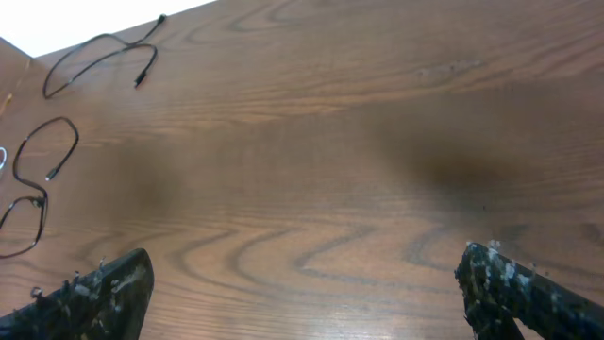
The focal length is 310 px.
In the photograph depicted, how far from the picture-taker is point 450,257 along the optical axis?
0.335m

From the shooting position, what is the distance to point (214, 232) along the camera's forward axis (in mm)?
454

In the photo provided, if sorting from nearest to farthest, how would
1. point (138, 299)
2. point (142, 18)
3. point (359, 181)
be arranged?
point (138, 299)
point (359, 181)
point (142, 18)

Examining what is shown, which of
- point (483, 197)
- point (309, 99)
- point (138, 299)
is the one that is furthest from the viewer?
point (309, 99)

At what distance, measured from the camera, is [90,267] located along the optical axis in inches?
20.25

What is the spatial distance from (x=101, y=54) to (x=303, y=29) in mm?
566

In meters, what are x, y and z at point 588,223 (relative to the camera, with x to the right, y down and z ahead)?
(0.289, 0.055, 0.304)

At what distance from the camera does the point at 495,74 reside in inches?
15.55

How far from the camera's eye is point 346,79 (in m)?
0.476

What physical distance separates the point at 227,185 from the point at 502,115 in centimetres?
38.7

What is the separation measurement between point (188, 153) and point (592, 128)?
21.82 inches

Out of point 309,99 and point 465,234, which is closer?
point 465,234

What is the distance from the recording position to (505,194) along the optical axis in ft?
1.115

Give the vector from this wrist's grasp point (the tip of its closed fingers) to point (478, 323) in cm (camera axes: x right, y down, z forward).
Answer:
(5.2, 1.0, -0.8)

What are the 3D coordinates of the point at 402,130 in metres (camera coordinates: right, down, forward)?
(0.139, -0.051, 0.412)

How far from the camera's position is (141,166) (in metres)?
0.564

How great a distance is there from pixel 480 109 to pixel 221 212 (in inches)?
15.11

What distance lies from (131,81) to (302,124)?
17.79 inches

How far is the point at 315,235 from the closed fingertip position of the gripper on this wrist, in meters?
0.309

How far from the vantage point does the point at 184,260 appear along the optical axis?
0.455m

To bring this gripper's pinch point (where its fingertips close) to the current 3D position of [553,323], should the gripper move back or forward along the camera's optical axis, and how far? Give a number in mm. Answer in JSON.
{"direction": "back", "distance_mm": 32}

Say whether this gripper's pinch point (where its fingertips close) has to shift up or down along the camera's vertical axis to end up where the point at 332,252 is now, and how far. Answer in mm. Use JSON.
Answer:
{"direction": "down", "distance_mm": 70}

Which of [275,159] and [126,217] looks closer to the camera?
[275,159]

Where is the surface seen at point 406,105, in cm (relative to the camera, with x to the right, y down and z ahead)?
(14.8, -8.8, 42.4)

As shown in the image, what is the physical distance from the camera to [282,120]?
0.490 metres

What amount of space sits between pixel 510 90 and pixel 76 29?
3.255 ft

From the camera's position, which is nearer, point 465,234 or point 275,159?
point 465,234
